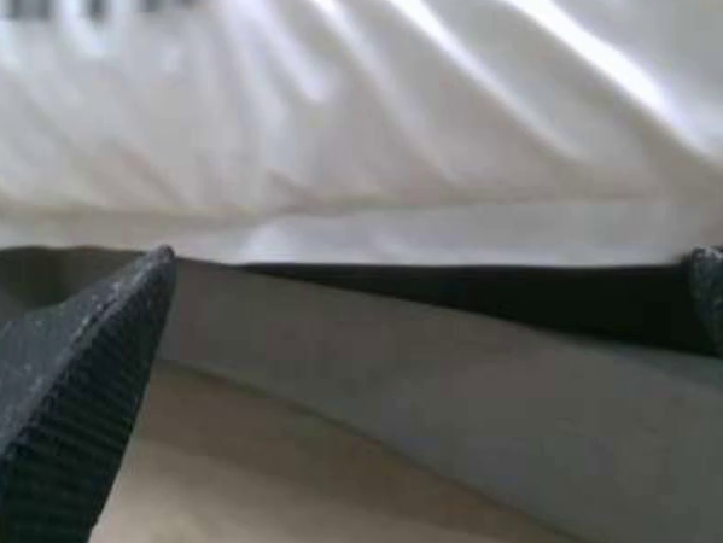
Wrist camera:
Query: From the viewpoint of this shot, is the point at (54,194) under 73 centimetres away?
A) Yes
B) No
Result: A
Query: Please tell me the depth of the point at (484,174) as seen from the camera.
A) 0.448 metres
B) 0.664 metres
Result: A
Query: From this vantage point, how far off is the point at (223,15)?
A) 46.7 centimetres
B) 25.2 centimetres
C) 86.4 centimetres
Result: A
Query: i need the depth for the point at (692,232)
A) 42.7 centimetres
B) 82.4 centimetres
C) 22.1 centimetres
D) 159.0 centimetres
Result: A
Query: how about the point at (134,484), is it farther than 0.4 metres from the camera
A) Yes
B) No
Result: A
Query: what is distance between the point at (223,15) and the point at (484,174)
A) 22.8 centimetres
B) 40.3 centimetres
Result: A
